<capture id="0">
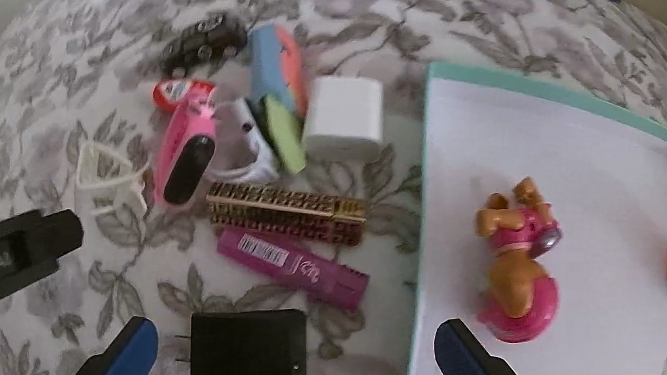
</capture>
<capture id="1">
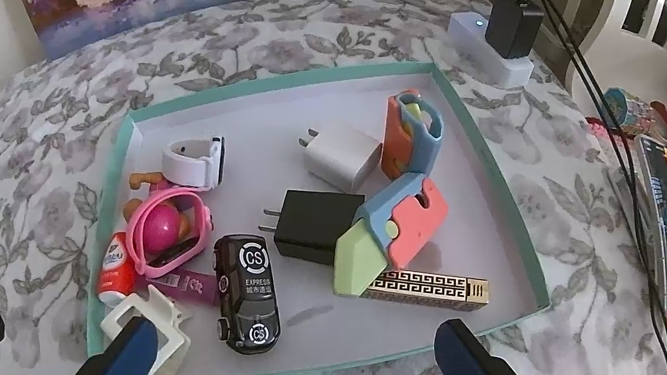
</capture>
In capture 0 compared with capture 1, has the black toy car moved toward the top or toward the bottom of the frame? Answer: Toward the top
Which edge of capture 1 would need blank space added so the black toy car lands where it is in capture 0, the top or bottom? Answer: Bottom
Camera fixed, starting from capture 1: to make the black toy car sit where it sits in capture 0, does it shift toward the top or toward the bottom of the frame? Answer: Toward the top
